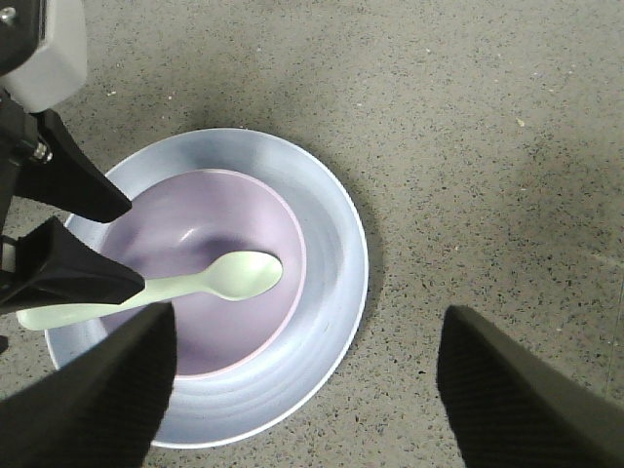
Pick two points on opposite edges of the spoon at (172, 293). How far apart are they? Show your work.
Physical size ≈ 14.9 cm
Edge pixels: (39, 330), (280, 264)
Apparent size = √((280 - 39)² + (330 - 264)²) = 250 px
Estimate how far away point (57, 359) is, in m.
0.315
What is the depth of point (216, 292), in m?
0.317
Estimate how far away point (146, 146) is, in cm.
37.6
